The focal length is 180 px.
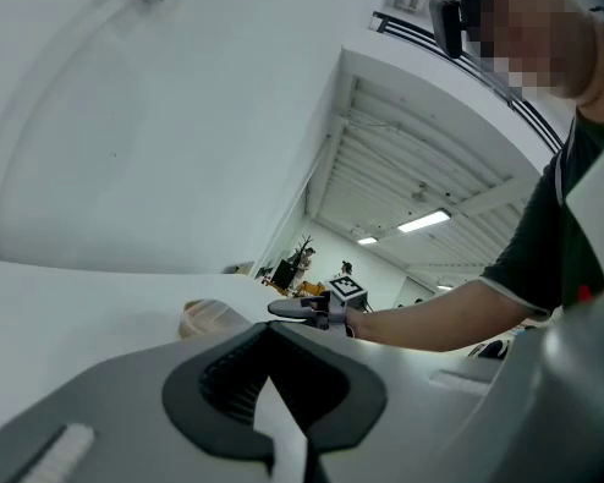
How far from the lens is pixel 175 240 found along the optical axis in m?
0.508

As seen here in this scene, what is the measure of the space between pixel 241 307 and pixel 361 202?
382.3 centimetres

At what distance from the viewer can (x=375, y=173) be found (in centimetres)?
267.0

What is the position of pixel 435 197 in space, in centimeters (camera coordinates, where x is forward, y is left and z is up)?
(241.1, -195.3, 61.4)

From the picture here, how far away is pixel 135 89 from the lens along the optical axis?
18.4cm

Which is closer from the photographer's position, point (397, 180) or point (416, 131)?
point (416, 131)

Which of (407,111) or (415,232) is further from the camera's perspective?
(415,232)

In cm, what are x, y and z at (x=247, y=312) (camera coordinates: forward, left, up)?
(47.3, 14.5, -19.7)

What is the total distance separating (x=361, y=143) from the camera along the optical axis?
87.47 inches

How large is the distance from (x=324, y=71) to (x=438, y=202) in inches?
97.76

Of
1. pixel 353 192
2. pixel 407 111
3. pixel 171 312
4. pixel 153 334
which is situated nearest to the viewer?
pixel 153 334

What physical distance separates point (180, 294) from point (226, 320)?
0.171 metres

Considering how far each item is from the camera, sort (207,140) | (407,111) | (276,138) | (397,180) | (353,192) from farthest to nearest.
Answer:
(353,192), (397,180), (407,111), (276,138), (207,140)

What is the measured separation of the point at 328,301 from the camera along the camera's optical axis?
352 millimetres

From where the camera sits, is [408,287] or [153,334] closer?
[153,334]

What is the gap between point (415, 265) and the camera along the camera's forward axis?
17.901 feet

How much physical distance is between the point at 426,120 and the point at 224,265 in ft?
7.035

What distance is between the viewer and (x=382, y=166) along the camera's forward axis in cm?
246.1

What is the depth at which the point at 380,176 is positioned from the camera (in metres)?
2.694

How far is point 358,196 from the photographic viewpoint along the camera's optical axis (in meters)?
3.677

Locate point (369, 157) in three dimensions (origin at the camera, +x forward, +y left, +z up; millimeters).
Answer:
(2396, -961, 1151)

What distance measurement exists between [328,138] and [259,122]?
1712 mm

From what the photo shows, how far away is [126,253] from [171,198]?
0.190 meters
